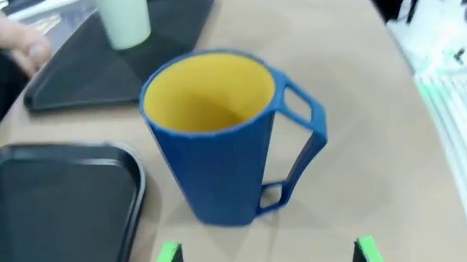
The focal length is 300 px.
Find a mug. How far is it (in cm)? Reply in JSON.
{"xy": [210, 103], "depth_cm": 21.2}
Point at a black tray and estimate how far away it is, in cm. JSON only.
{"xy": [71, 199], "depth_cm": 24.5}
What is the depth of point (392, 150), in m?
0.29
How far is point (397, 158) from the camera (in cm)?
28.1
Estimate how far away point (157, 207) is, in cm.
24.7
